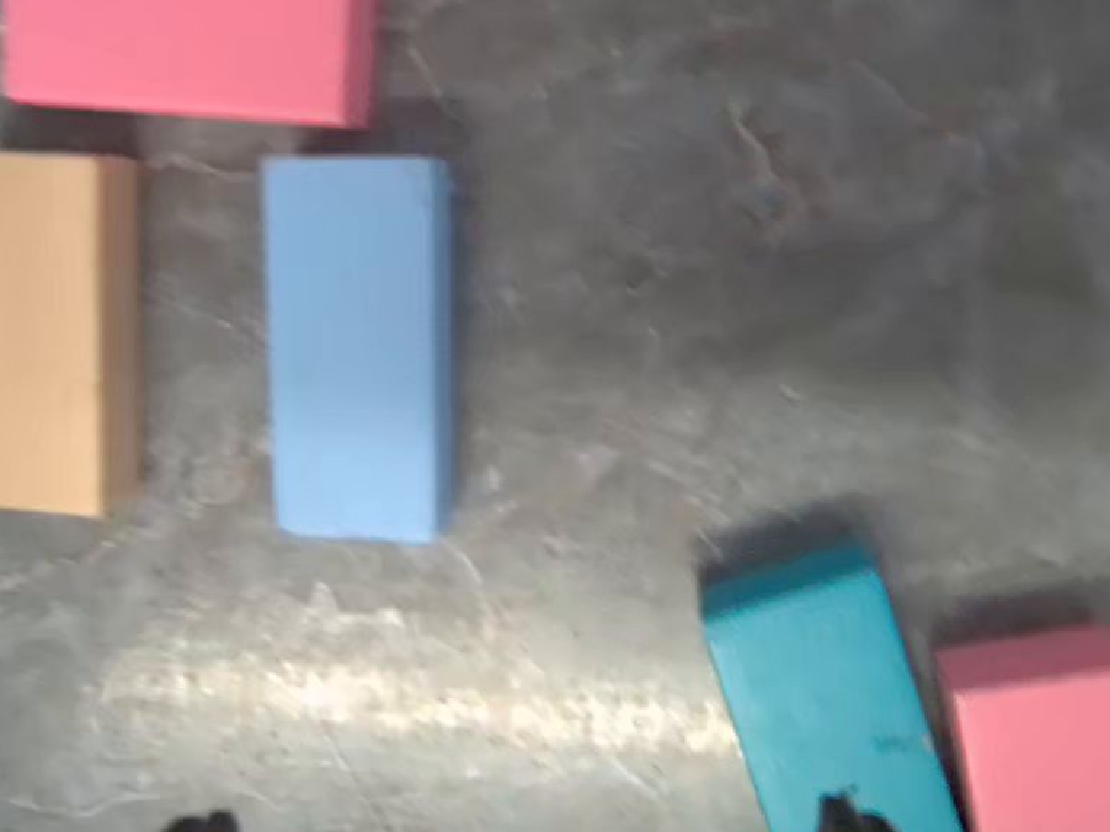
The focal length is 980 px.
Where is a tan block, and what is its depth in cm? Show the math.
Position in the image: (38, 218)
Endpoints: (39, 154), (42, 511)
Span in the image = sqrt((42 - 39)**2 + (511 - 154)**2) = 357 px
True span ~ 5.9 cm
Distance from the camera = focal length * true span / span in the image = 980 * 5.9 / 357 = 16.2 cm
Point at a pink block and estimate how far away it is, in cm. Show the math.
Position in the image: (154, 18)
Endpoints: (3, 9), (372, 30)
Span in the image = sqrt((372 - 3)**2 + (30 - 9)**2) = 370 px
True span ~ 6.3 cm
Distance from the camera = focal length * true span / span in the image = 980 * 6.3 / 370 = 16.7 cm
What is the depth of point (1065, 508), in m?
0.165
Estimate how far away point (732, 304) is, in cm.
16.9
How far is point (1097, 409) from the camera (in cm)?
16.3
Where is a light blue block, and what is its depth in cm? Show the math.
Position in the image: (358, 213)
Endpoints: (268, 351), (450, 348)
Span in the image = sqrt((450 - 268)**2 + (351 - 348)**2) = 182 px
True span ~ 3.1 cm
Distance from the camera = focal length * true span / span in the image = 980 * 3.1 / 182 = 16.7 cm
